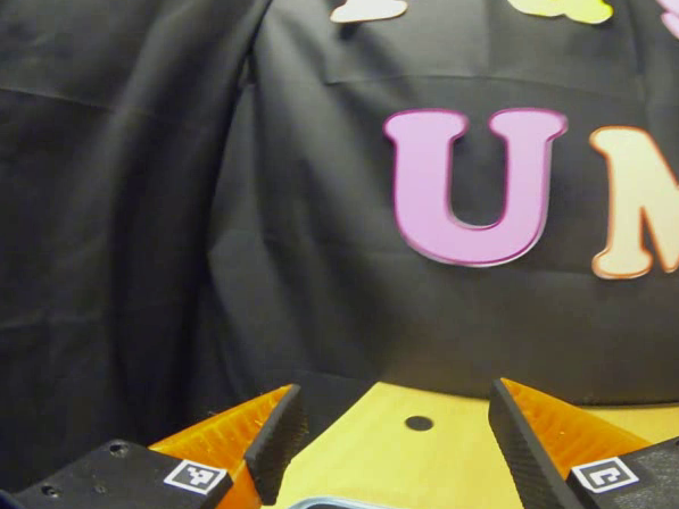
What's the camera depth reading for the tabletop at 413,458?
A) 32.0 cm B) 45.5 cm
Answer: B
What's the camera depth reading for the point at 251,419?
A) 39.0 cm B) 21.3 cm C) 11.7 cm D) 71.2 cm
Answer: C
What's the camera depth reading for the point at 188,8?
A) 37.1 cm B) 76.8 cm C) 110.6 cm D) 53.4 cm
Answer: D
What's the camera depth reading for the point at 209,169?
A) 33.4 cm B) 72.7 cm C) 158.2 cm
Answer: B
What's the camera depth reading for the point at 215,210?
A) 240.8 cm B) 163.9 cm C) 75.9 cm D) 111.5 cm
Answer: C
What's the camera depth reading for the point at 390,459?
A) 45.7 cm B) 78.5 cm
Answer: A
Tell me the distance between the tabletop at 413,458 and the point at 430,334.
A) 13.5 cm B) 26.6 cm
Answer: B
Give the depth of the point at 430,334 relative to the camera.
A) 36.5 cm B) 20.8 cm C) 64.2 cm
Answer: C
